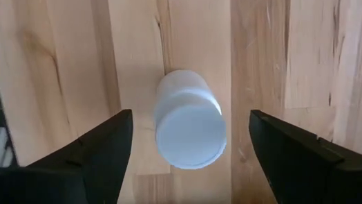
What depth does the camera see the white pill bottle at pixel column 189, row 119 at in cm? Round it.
Roughly 11cm.
